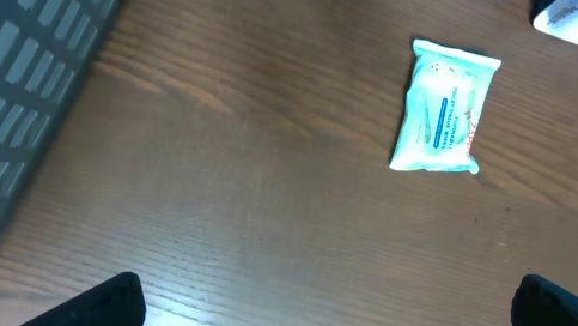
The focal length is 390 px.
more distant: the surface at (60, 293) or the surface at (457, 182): the surface at (457, 182)
